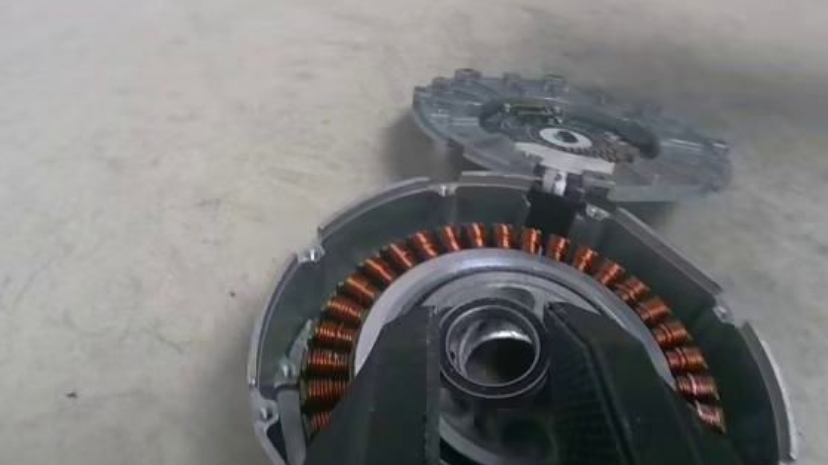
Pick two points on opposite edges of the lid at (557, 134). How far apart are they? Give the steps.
Actual span ≈ 8.7 cm
Opposite edges: (414, 89), (721, 186)
Span in pixels = √((721 - 414)² + (186 - 89)²) = 322 px
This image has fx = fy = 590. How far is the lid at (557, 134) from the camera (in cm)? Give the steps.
Distance = focal length × actual span / span in pixels = 590 × 8.7 / 322 = 15.9 cm
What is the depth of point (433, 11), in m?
0.241
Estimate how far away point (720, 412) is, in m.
0.107
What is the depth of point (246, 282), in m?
0.140
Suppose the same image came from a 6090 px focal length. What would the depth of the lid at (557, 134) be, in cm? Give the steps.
Distance = focal length × actual span / span in pixels = 6090 × 8.7 / 322 = 164.5 cm
